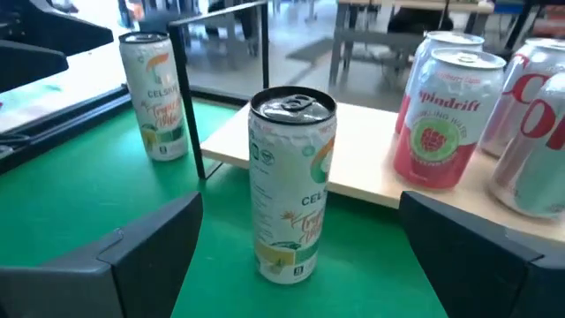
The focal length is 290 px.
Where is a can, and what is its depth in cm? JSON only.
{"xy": [291, 185], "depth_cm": 18.0}
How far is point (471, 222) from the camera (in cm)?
7.8
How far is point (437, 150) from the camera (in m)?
0.252
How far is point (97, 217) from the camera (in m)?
0.318
